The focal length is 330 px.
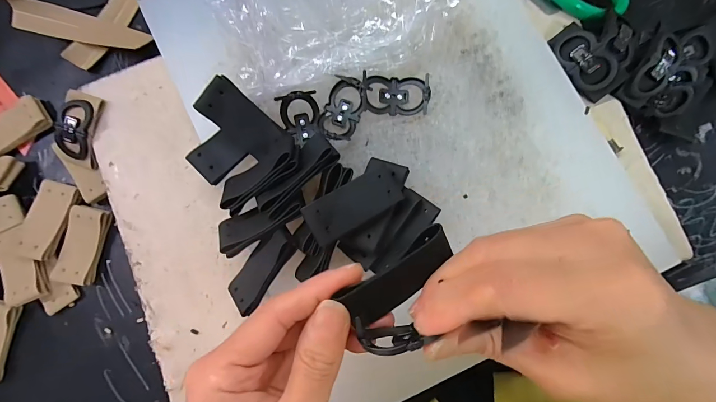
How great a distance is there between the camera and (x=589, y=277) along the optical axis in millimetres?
107

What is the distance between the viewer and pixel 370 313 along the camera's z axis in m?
0.153

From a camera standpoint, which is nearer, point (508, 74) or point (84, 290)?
point (508, 74)

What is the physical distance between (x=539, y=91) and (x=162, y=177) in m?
0.290

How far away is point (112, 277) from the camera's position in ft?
0.933

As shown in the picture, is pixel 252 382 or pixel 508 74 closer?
pixel 252 382

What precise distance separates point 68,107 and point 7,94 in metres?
0.101

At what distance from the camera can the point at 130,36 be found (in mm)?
302

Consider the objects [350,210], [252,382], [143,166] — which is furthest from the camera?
[143,166]

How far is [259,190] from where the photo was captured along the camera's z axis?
0.692ft

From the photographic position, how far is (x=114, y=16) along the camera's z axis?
0.308m

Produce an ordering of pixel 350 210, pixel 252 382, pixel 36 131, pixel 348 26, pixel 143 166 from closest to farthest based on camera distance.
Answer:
pixel 252 382 < pixel 350 210 < pixel 348 26 < pixel 143 166 < pixel 36 131

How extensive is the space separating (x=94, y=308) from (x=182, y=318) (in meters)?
0.095

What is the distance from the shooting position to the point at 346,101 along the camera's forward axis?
0.240 metres

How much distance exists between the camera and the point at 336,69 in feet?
0.762

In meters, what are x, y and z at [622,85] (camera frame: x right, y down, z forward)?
(0.197, -0.086, 0.248)

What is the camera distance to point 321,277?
14.5cm

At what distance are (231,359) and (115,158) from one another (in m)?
0.222

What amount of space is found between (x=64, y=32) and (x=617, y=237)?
435mm

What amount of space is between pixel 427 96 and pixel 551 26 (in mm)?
126

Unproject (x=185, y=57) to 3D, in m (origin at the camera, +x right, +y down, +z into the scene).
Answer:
(-0.130, -0.108, 0.252)

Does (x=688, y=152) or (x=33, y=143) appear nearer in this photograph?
(x=688, y=152)

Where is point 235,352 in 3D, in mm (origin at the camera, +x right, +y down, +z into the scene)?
(-50, 61, 135)
